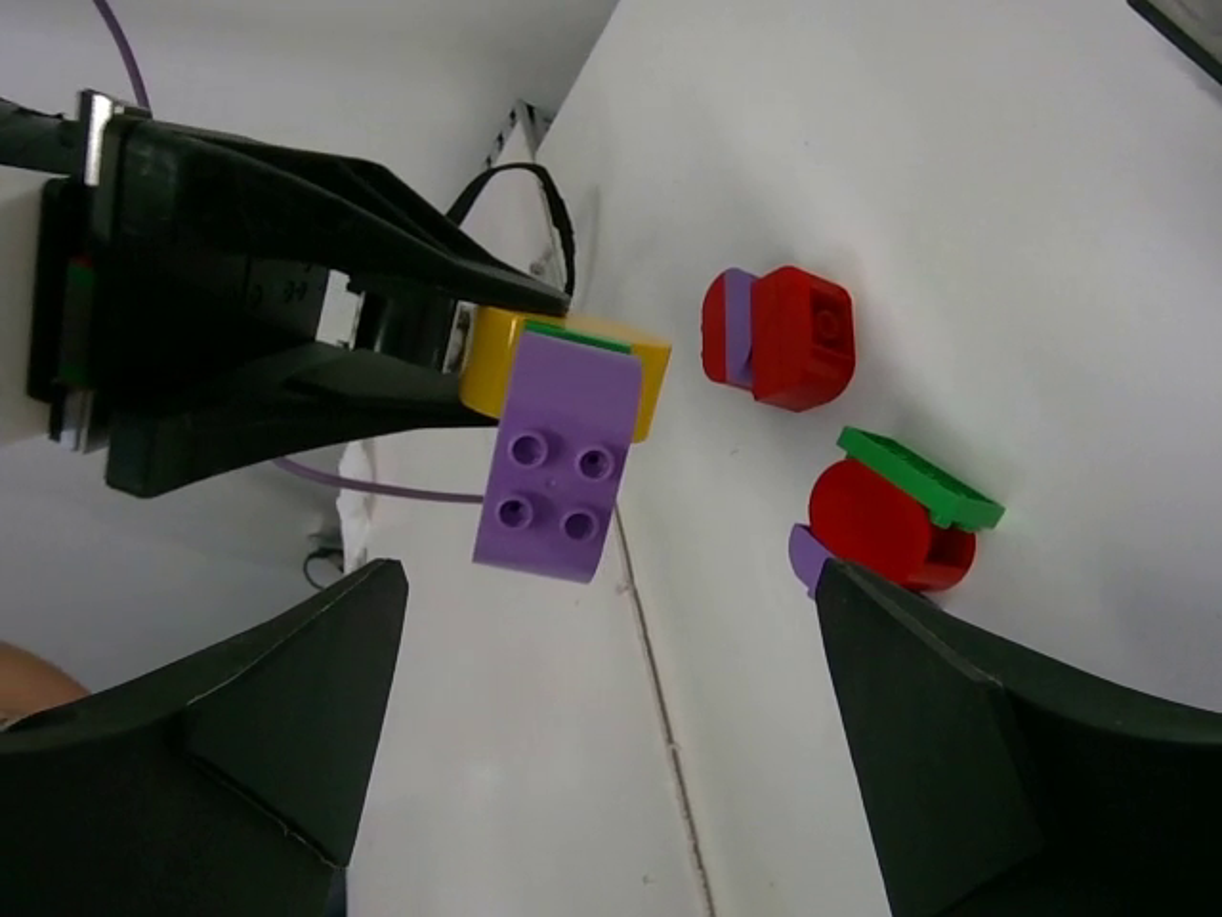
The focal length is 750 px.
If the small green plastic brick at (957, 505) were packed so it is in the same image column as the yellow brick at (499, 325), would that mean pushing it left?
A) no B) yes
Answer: B
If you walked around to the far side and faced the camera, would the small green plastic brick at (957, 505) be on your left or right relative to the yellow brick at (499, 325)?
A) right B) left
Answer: B
